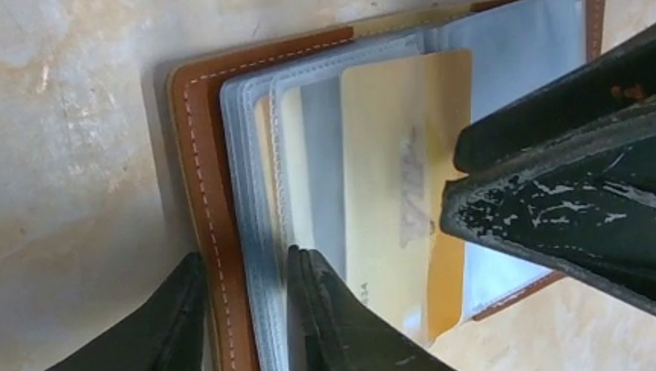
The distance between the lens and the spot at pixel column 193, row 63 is 0.136 m.
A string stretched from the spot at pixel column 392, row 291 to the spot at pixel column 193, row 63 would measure 0.087 m.
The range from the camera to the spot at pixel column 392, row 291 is 0.185 m.
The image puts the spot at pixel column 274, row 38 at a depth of 0.156 m.
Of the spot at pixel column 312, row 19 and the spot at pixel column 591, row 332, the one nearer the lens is the spot at pixel column 312, row 19.
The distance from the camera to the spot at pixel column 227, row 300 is 0.150 m.
